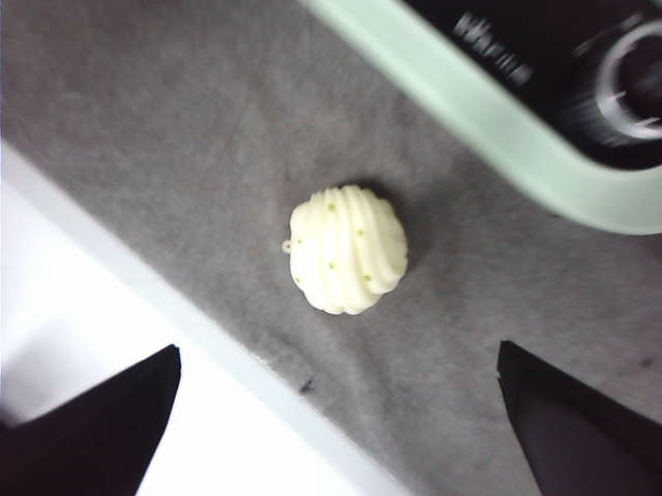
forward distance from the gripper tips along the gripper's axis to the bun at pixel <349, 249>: 7.9 centimetres
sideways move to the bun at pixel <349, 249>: 0.3 centimetres to the right
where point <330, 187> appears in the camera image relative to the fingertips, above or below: above
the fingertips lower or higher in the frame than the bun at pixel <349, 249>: lower
